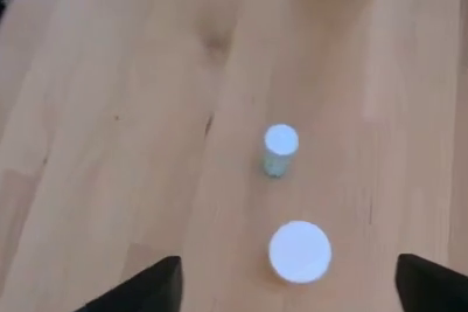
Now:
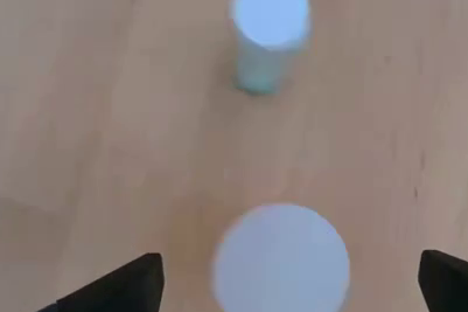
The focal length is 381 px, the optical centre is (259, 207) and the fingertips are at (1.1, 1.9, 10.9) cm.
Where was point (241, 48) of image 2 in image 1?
[268, 156]
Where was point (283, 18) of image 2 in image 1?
[287, 142]
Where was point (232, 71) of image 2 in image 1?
[262, 167]
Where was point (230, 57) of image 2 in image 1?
[258, 160]
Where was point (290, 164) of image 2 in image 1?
[297, 211]
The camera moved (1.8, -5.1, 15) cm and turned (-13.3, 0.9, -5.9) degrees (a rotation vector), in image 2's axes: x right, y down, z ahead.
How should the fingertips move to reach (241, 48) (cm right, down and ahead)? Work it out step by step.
Same point in image 1: (268, 156)
Lens distortion: small
Without the rotation = (268, 156) rotated by (13.3, -0.9, 5.9) degrees = (273, 63)
Shift in x = 273 - 241 = 32 px
Pixels from centre = 273 - 259 = 14 px
Depth = (focal length × move right - pixels from centre × move ahead) / shift = (381 × 1.8 - 14 × 15) / 32 = (685.8 - 210) / 32 = 475.8 / 32 = 14.9 cm
Right of the camera = (x - centre x) × depth / focal length = (241 - 259) × 14.9 / 381 = -0.7 cm
Down from the camera = (y - centre y) × depth / focal length = (48 - 207) × 14.9 / 381 = -6.2 cm
From the fingertips = (right, down, depth) - fingertips = (-0.7, -6.2, 14.9) - (1.1, 1.9, 10.9) = (-1.8, -8.1, 4.0) cm
Between the fingers? no
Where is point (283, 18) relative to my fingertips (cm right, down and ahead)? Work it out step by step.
Same point in image 1: (287, 142)
Lens distortion: small
Without the rotation = (287, 142) rotated by (13.3, -0.9, 5.9) degrees = (294, 49)
Shift in y = 49 - 18 = 31 px
Pixels from centre = 49 - 207 = -158 px
Depth = (focal length × move down - pixels from centre × move ahead) / shift = (381 × (-5.1) - (-158) × 15) / 31 = (-1943.1 - (-2370)) / 31 = 426.9 / 31 = 13.8 cm
Right of the camera = (x - centre x) × depth / focal length = (283 - 259) × 13.8 / 381 = 0.9 cm
Down from the camera = (y - centre y) × depth / focal length = (18 - 207) × 13.8 / 381 = -6.8 cm
From the fingertips = (right, down, depth) - fingertips = (0.9, -6.8, 13.8) - (1.1, 1.9, 10.9) = (-0.2, -8.7, 2.9) cm
Between the fingers? no
